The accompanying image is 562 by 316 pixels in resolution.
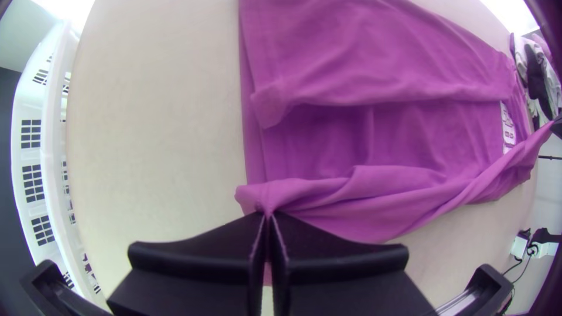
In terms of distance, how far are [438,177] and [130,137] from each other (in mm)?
293

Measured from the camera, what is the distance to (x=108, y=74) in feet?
0.50

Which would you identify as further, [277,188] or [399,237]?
[399,237]

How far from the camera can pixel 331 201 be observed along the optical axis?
117 millimetres

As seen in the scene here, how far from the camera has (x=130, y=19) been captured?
14.9 cm

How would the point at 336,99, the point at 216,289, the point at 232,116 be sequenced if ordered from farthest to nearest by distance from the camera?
the point at 232,116
the point at 336,99
the point at 216,289

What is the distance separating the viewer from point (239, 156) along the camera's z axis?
15.7 centimetres

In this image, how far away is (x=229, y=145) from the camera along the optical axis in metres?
0.16

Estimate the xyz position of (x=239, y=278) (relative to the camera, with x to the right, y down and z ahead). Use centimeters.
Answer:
(-0.6, 2.6, 4.0)

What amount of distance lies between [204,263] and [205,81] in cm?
15.0

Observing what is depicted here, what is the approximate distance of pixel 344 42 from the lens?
0.14 m

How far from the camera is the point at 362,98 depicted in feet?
0.44

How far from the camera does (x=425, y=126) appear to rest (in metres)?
0.15

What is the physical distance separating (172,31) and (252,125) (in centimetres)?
12.7

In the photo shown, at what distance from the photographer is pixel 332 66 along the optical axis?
0.13 meters

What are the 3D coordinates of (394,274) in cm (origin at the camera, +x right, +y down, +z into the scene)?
(3.4, 3.0, 4.0)

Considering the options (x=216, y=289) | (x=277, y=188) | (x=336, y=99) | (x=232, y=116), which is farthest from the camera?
(x=232, y=116)

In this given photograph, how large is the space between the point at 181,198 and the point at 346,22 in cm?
21.4

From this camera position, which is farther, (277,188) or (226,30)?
(226,30)

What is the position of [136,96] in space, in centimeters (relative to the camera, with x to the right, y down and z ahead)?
(-12.3, -6.2, 15.4)

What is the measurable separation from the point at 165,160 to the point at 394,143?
19.6 cm

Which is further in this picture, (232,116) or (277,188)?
(232,116)

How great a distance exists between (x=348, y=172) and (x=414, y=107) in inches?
3.78
